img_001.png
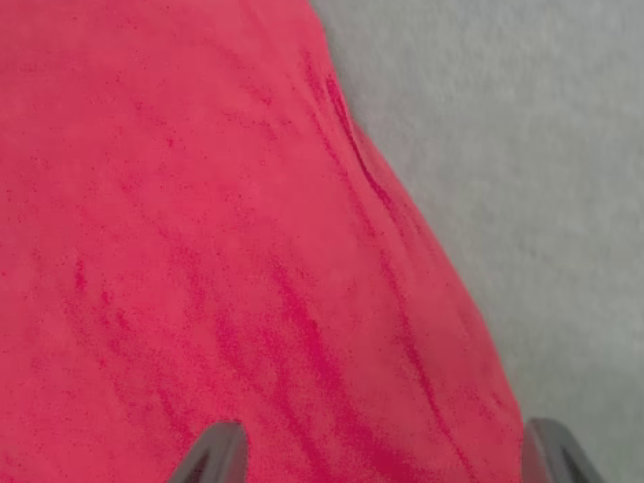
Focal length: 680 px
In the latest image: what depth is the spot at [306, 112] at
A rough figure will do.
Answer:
Along the camera's viewing axis, the spot at [306, 112] is 222 mm out.
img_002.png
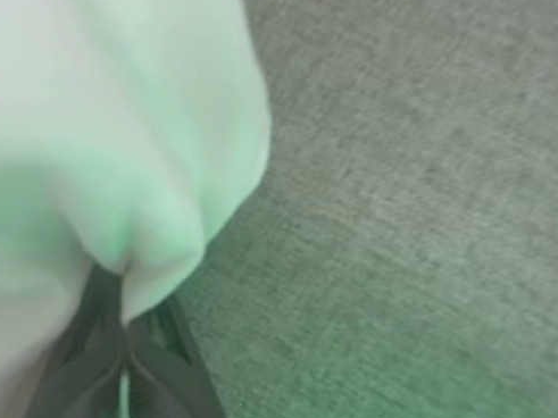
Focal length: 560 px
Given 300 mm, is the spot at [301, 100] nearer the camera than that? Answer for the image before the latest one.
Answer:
Yes.
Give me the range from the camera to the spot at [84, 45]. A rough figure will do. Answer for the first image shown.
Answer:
Looking through the camera, the spot at [84, 45] is about 240 mm away.
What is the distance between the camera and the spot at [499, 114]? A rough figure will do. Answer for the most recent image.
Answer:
Seen from the camera, the spot at [499, 114] lies at a depth of 114 mm.
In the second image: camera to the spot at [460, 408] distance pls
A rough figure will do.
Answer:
The estimated depth of the spot at [460, 408] from the camera is 108 mm.
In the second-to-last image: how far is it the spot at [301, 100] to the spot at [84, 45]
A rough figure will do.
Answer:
The direct distance between the spot at [301, 100] and the spot at [84, 45] works out to 77 mm.
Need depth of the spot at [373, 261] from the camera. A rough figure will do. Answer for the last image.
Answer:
The spot at [373, 261] appears at a camera distance of 106 mm.
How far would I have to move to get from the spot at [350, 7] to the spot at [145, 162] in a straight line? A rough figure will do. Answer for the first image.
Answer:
A straight line from the spot at [350, 7] to the spot at [145, 162] would be 85 mm long.
